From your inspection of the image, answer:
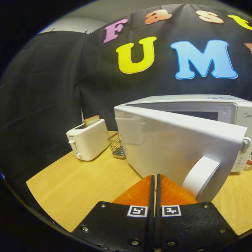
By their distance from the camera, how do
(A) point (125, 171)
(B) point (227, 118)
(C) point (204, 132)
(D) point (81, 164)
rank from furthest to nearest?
1. (D) point (81, 164)
2. (A) point (125, 171)
3. (B) point (227, 118)
4. (C) point (204, 132)

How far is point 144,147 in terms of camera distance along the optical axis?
0.228 metres

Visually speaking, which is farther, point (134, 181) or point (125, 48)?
point (125, 48)

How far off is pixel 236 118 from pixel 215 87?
16.28 inches

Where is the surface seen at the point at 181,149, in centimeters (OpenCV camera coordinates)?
(6.8, 3.4, 12.9)

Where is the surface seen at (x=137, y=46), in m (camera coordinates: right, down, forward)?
(0.022, -0.627, 0.602)

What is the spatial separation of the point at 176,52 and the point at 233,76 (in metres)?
0.355

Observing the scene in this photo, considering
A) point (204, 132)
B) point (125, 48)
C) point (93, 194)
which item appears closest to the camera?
point (204, 132)

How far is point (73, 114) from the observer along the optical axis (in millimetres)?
954

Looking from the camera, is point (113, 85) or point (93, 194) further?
point (113, 85)

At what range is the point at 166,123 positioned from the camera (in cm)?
14.4

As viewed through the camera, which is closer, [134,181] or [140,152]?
[140,152]

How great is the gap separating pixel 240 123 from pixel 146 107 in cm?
23.8

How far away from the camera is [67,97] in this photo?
880 millimetres

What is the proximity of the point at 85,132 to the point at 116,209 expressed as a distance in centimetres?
45.2

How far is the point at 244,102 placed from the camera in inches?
5.77

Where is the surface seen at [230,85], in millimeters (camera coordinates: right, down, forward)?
(509, -255, 366)

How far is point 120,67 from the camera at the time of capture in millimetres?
718

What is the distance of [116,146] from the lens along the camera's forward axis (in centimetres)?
51.6

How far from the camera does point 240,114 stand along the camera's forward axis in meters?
0.148

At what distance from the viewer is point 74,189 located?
323mm

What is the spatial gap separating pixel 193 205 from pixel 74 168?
525 mm

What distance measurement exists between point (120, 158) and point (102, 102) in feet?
1.849
